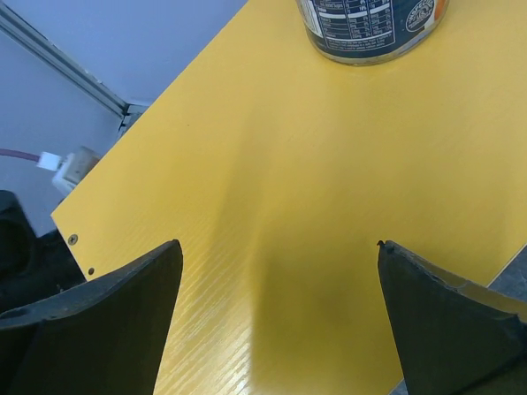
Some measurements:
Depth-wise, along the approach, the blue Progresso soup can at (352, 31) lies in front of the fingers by 10 cm.
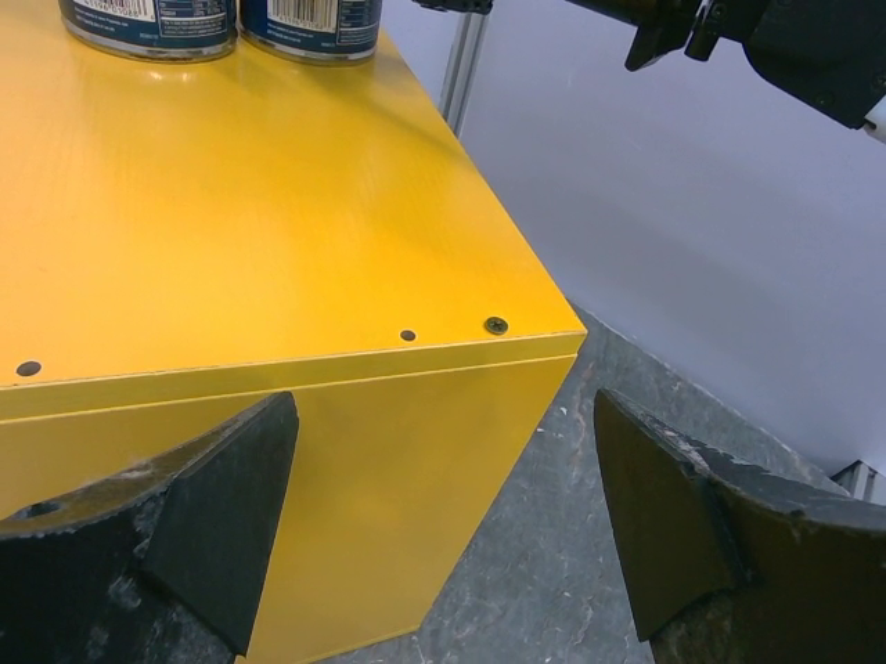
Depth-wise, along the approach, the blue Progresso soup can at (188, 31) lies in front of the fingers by 21 cm.
